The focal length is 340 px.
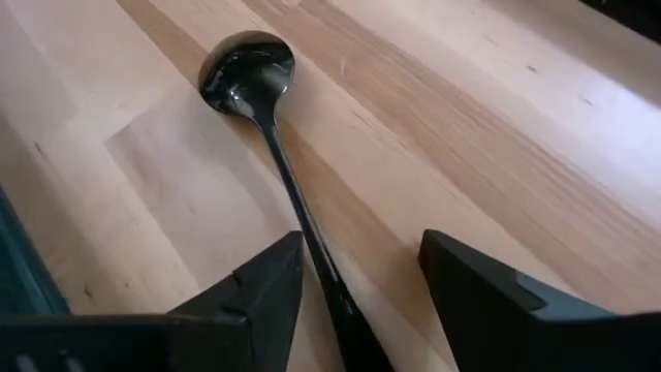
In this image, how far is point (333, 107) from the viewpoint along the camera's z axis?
0.13m

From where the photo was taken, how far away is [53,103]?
0.14m

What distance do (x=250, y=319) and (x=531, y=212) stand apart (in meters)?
0.09

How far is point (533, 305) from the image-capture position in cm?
6.1

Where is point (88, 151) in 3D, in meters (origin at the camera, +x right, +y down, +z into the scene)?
(-0.097, -0.013, 0.129)

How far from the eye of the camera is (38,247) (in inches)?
4.64

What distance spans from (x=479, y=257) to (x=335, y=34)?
0.335 feet

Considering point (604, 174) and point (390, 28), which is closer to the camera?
point (604, 174)

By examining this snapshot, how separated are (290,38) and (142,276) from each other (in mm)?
105

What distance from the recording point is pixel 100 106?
0.14 m

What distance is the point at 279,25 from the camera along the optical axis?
0.14 metres

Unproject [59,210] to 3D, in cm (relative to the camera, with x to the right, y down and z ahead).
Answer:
(-10.2, 0.9, 12.2)

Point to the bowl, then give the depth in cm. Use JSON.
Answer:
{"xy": [247, 64], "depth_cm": 12.0}

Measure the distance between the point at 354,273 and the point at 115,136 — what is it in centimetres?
10.7

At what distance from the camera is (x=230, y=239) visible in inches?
4.45

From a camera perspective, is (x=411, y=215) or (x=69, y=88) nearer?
(x=411, y=215)

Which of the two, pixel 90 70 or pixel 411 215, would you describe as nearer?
pixel 411 215

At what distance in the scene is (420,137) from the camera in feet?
0.39
